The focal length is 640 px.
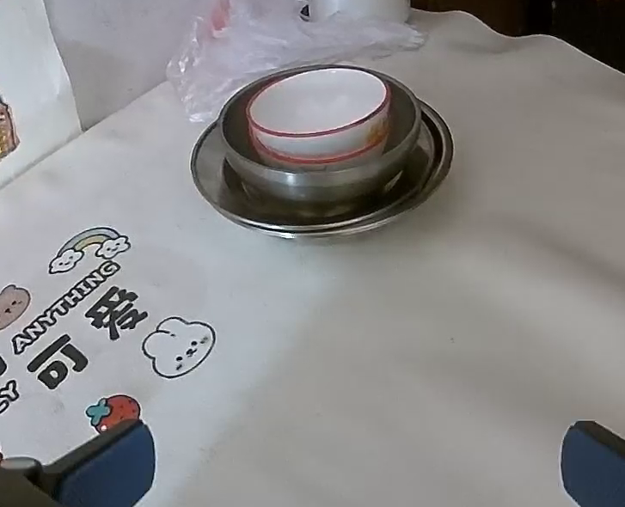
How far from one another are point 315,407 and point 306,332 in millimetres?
48

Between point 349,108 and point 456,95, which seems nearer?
point 349,108

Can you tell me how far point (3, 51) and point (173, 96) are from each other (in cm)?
15.9

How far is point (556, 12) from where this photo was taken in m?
0.784

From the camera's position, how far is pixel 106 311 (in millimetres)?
367

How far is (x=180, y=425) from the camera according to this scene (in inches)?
12.03

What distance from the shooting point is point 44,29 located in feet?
1.496

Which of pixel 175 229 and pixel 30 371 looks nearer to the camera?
pixel 30 371

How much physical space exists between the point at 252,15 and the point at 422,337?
24.3cm

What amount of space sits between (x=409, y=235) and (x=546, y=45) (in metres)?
0.277

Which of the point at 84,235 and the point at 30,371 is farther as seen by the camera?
the point at 84,235

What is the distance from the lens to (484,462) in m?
0.269

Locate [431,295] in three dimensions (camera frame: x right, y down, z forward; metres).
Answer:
(0.065, 0.023, 0.345)

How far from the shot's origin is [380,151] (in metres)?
0.357

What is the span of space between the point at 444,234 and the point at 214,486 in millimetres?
200

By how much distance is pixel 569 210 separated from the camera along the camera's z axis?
0.378 metres

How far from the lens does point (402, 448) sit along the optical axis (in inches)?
11.09

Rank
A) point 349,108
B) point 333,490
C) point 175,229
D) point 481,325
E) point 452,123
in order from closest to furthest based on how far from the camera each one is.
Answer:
1. point 333,490
2. point 481,325
3. point 349,108
4. point 175,229
5. point 452,123

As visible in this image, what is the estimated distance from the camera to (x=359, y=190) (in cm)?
36.3

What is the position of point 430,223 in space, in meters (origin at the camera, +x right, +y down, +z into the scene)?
(0.072, -0.018, 0.386)

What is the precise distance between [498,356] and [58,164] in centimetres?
37.3

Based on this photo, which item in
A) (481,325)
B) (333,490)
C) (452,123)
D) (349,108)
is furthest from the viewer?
(452,123)

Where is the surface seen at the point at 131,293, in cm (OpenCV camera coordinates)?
(-11.1, 2.4, 37.6)
